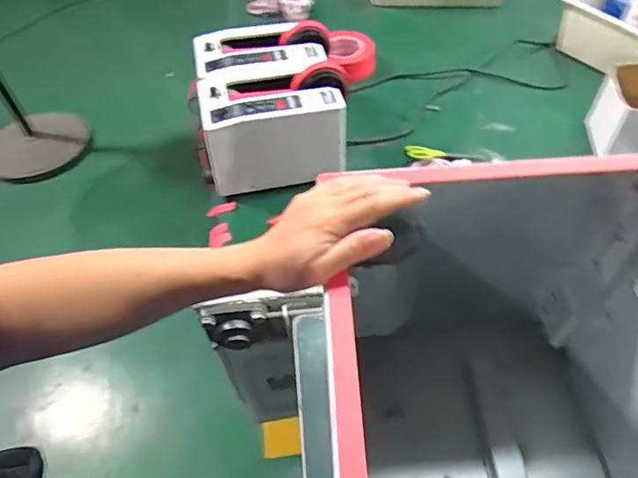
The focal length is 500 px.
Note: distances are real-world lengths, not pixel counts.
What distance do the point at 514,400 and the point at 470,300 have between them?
0.156m

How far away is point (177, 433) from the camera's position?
4.787 feet

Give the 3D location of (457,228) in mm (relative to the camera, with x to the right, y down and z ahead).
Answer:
(146, -12, 523)

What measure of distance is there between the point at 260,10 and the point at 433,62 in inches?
17.03

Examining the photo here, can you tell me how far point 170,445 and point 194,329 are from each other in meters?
0.349

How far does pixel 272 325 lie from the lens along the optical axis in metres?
0.715

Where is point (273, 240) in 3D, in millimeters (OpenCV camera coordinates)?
(-33, 1, 370)

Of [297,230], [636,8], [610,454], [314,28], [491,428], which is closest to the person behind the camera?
[297,230]

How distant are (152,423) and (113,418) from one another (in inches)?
4.12

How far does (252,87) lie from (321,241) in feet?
1.731

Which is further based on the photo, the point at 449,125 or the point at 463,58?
the point at 463,58

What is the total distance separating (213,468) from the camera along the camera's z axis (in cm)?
144.9

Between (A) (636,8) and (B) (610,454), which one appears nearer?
(B) (610,454)

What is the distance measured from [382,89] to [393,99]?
3.6 centimetres

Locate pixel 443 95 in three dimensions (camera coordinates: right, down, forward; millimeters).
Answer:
(252, -288, 995)

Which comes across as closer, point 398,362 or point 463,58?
point 398,362

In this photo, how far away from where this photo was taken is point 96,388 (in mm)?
1446

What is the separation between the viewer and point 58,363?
1420mm

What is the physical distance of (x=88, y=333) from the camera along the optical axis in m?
0.371

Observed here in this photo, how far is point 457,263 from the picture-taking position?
1.831 ft

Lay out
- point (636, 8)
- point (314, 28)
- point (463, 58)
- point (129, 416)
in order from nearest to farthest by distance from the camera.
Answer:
point (314, 28)
point (636, 8)
point (463, 58)
point (129, 416)

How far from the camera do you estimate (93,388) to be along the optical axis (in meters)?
1.446

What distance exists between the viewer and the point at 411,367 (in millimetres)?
610
